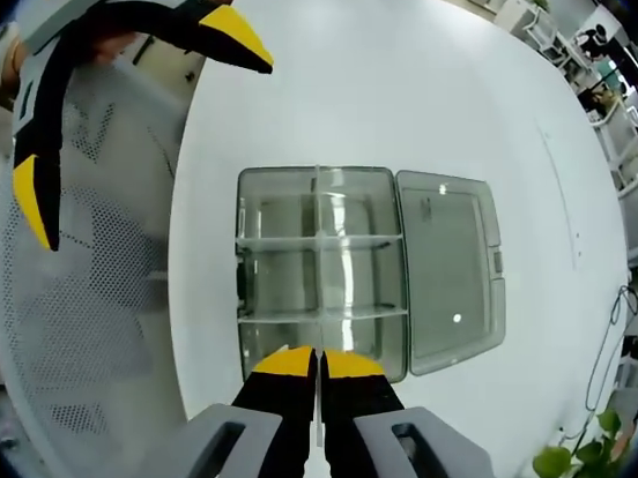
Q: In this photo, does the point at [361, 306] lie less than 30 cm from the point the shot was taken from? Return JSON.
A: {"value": true}
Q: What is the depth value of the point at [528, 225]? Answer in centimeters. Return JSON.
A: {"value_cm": 23.6}
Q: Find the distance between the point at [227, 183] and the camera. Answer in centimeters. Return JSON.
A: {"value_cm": 21.4}
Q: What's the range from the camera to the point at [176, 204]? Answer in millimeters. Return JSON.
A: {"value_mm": 206}
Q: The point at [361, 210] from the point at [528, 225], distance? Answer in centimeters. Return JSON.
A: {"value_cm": 24.2}
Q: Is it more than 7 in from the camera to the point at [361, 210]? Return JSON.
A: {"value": true}
